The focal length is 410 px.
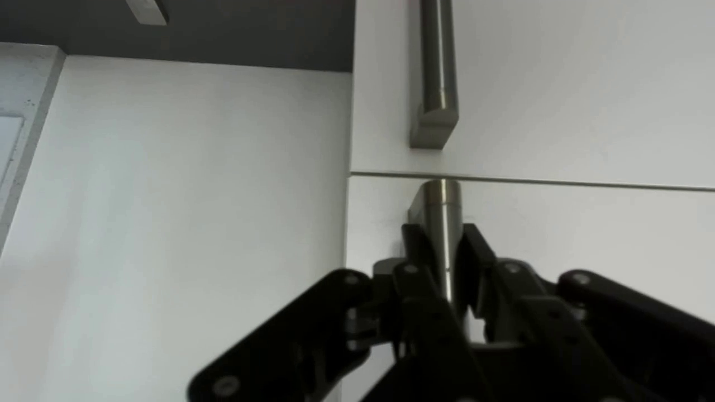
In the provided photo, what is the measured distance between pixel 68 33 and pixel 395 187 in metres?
0.562

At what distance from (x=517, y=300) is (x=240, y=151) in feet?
1.620

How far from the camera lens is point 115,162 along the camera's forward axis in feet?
1.734

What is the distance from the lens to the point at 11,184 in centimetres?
49.4

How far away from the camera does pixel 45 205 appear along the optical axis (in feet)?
1.649

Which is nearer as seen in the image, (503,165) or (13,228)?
(503,165)

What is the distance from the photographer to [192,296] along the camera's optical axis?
48.0cm

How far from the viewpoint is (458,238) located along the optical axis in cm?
15.2

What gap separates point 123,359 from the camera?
1.481 ft

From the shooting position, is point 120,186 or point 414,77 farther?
point 120,186

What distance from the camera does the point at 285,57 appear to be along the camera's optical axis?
571 mm

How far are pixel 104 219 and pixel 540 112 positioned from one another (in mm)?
504

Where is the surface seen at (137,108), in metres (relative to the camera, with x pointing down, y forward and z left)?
(-0.129, 0.556, 0.303)

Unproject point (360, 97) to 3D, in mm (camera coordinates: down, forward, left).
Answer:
(-54, 209, 0)

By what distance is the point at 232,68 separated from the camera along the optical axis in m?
0.588

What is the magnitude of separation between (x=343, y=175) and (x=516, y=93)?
1.136ft

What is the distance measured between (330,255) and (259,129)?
20.1 centimetres

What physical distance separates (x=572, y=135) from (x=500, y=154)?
40 millimetres

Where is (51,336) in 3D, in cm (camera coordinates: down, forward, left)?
(14.9, 45.4, 34.2)

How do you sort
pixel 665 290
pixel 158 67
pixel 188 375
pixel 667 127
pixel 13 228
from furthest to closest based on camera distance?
pixel 158 67 → pixel 13 228 → pixel 188 375 → pixel 667 127 → pixel 665 290

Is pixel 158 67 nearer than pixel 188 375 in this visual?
No

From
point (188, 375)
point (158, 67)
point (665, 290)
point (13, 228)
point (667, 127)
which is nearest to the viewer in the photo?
point (665, 290)

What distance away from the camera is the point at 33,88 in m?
0.537
